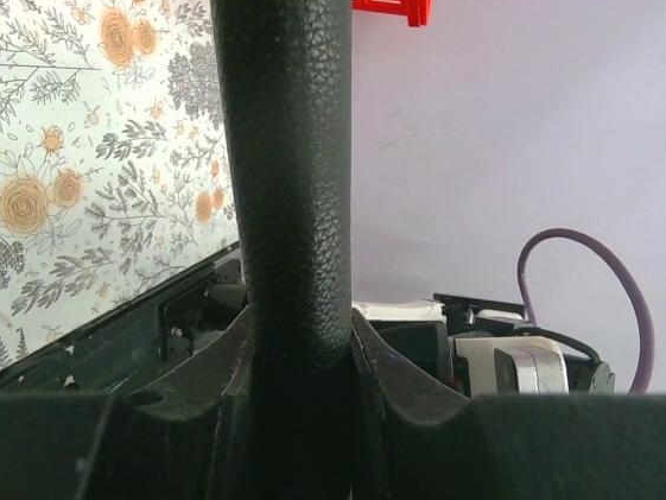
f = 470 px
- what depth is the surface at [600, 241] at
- The depth is 75.5 cm.
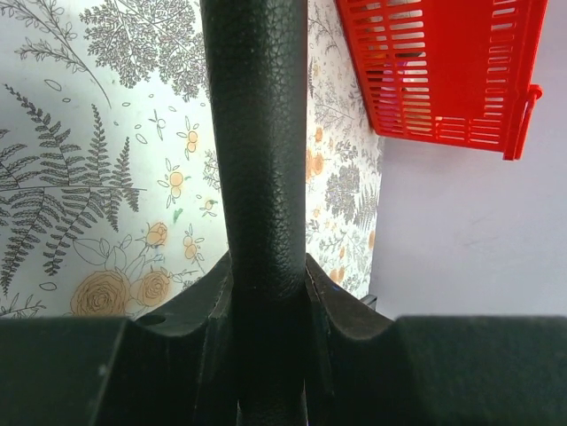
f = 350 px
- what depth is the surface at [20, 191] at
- The depth is 17.4 cm.
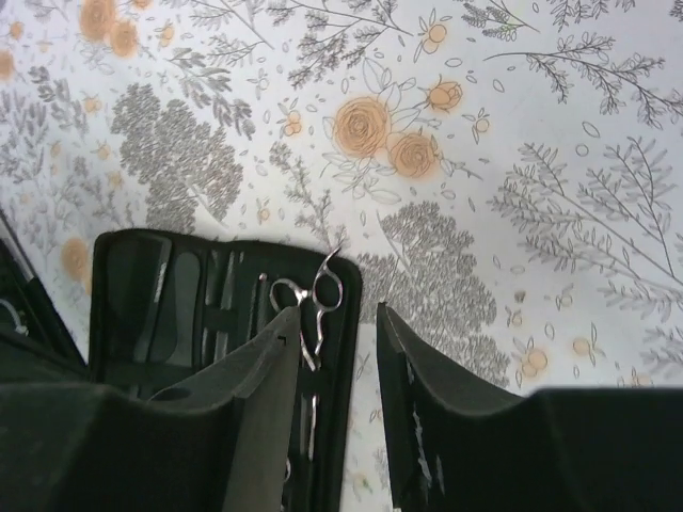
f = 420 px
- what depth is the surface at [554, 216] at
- The depth is 23.2 cm.
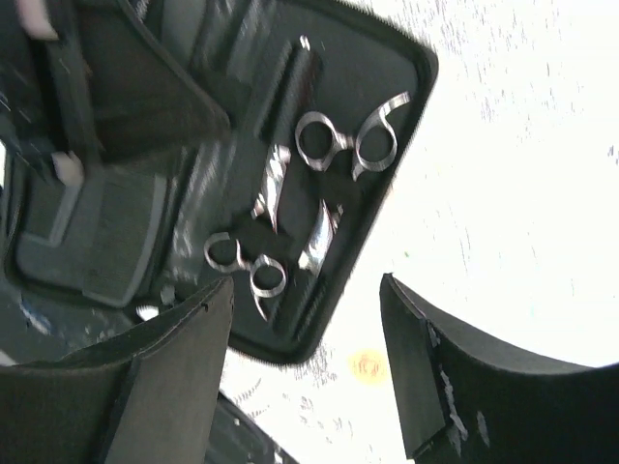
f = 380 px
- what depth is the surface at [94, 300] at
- The depth is 26.1 cm.
